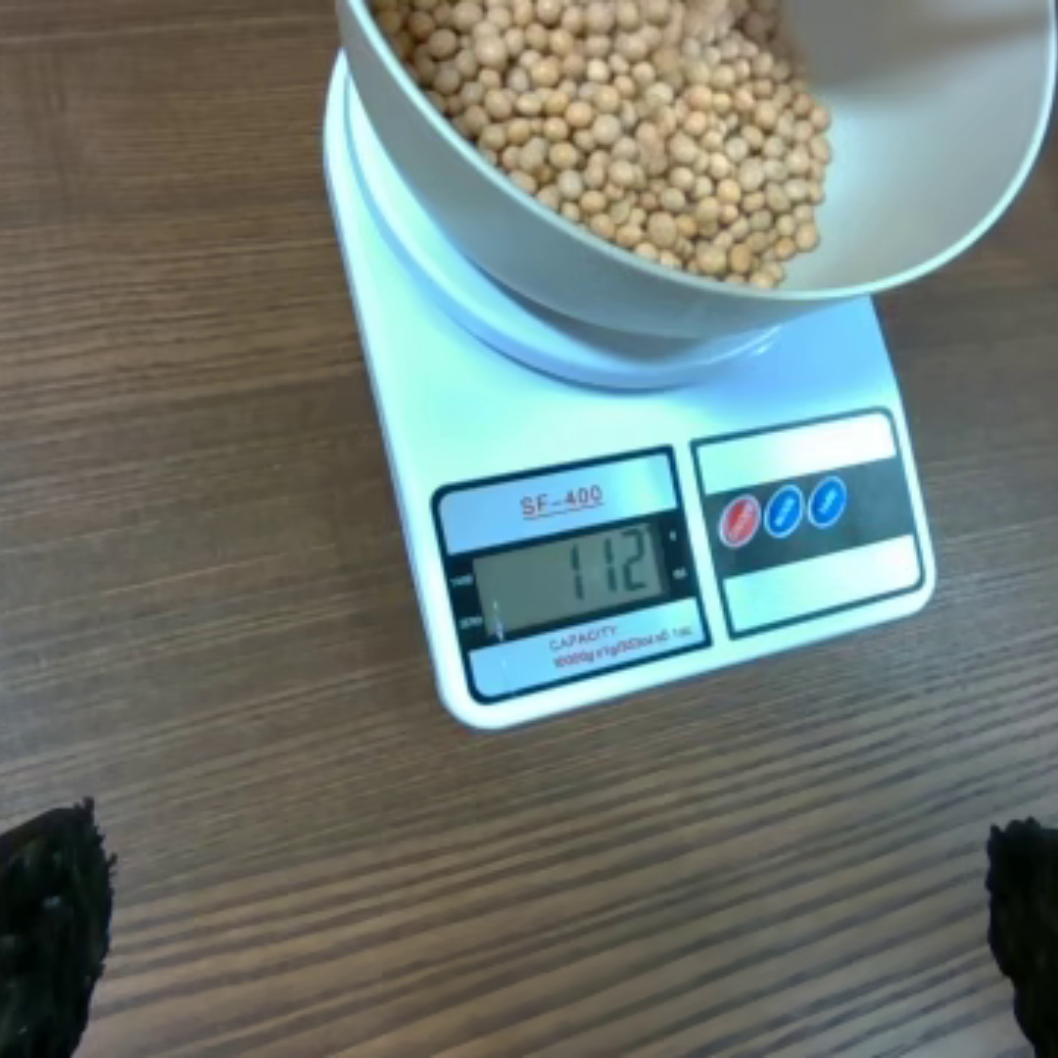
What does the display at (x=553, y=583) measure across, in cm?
1.9 cm
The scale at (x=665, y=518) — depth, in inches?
10.1 in
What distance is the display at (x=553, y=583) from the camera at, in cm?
24.6 cm
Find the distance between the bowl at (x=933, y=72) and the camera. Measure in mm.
244 mm
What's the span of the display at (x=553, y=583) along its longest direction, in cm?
5.0 cm
